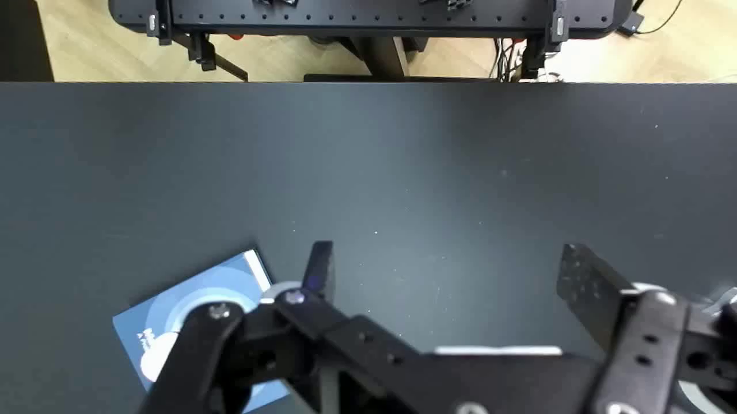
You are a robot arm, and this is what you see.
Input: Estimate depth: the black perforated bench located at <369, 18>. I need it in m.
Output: Its depth is about 0.570 m.
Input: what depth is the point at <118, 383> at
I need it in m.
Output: I'd estimate 0.683 m.
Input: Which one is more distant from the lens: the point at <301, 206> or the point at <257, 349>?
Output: The point at <301, 206>, I'd say.
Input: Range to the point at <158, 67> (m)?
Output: The depth is 1.519 m.
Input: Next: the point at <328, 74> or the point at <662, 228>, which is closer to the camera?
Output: Closer: the point at <662, 228>
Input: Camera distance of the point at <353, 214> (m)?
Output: About 0.604 m from the camera.
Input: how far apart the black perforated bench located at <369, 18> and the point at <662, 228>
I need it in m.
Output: Estimated: 0.472 m.
